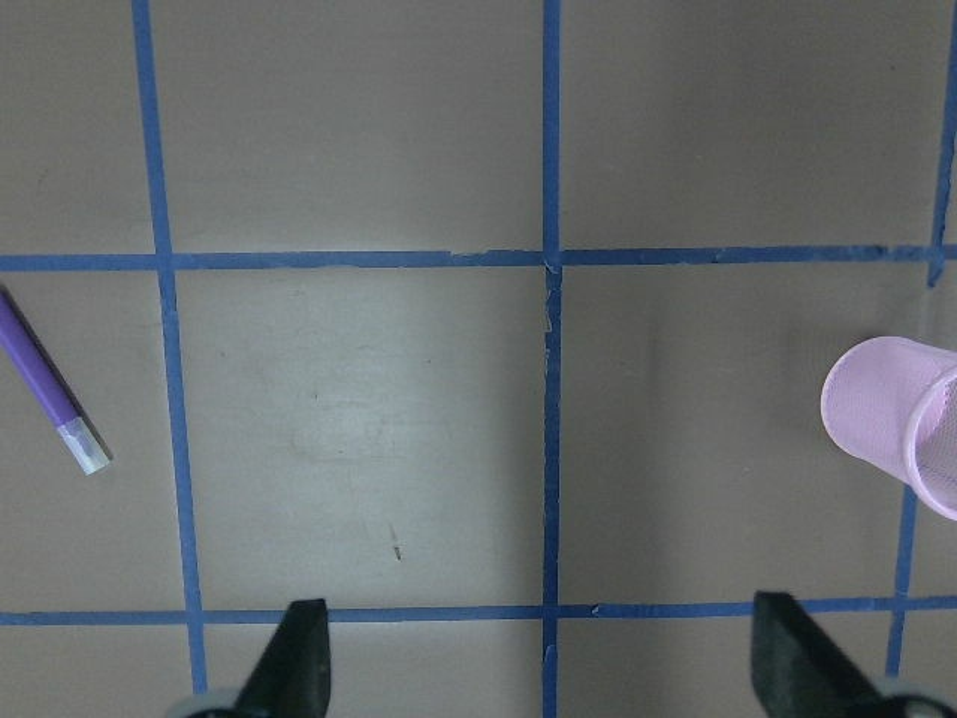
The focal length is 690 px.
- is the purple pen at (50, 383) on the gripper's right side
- no
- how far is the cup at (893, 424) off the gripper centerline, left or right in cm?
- 20.5cm right, approximately.
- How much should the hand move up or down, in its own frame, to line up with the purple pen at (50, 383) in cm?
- The purple pen at (50, 383) is 1.3cm up.
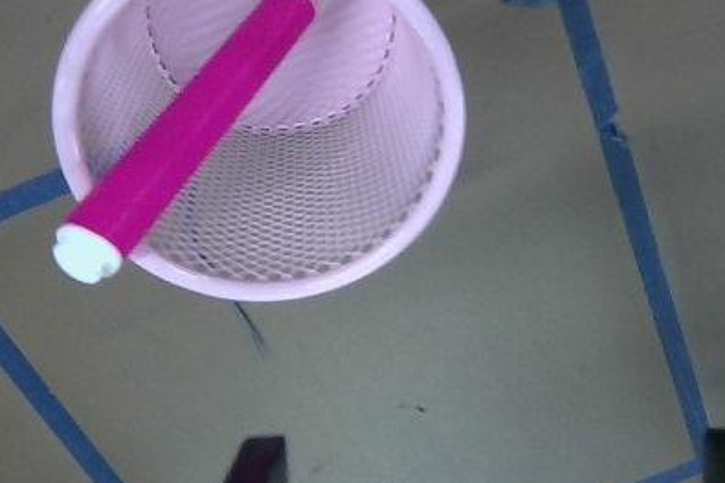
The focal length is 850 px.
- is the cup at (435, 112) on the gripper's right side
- no
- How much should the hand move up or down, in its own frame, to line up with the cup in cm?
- The cup is 6.3cm up.
